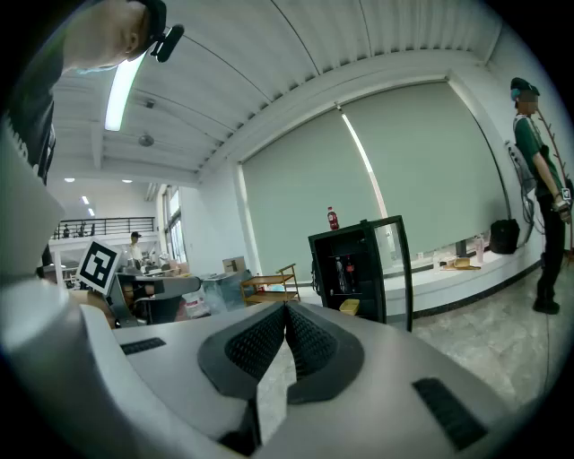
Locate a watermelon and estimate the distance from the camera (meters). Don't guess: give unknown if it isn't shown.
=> unknown
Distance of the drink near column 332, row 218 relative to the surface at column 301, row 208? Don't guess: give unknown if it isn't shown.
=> 0.87 m
